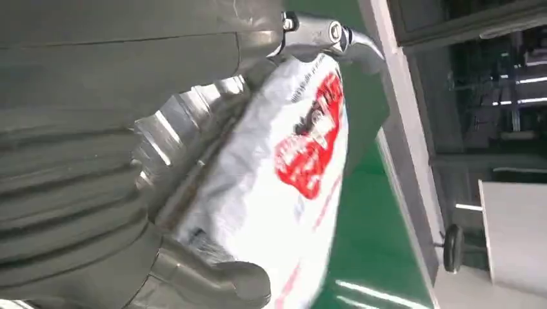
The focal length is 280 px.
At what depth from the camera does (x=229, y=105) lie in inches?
10.82

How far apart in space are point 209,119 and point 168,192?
7.6 centimetres

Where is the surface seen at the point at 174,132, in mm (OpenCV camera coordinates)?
(-89, -20, 237)

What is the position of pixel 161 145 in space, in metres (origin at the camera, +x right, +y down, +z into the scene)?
(-0.097, -0.009, 0.229)

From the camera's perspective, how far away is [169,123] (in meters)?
0.234

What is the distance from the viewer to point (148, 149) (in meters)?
0.222

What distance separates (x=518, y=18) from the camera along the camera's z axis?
172.8 cm

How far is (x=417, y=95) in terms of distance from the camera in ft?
7.595

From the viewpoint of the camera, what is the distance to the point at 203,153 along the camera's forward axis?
257 millimetres

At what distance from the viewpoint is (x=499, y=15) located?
177.2 centimetres

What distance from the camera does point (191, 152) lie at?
24.8 cm

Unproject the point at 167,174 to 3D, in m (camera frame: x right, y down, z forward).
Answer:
(-0.094, 0.016, 0.232)

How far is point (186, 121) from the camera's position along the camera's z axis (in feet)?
0.803

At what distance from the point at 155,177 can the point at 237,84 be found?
11.9cm
